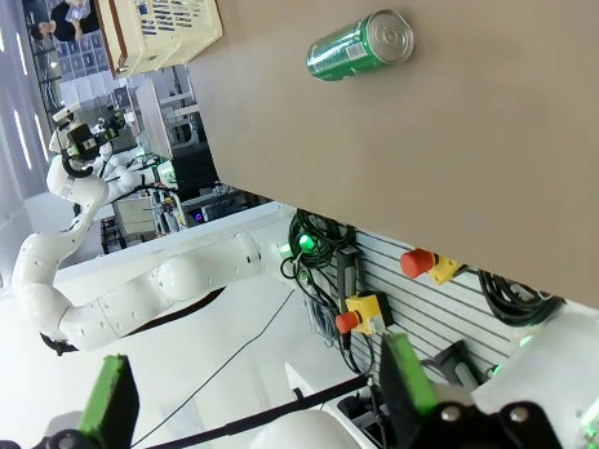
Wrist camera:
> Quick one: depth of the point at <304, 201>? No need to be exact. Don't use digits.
seventy-eight centimetres
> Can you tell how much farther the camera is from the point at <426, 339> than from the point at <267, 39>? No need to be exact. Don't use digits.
thirteen centimetres
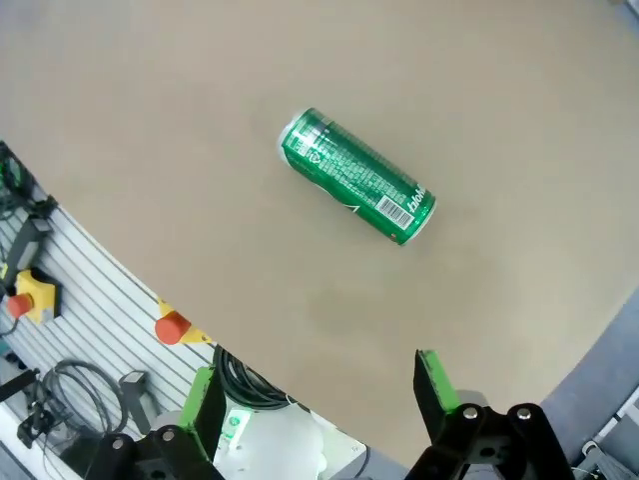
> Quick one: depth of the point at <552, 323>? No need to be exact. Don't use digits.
thirty-three centimetres
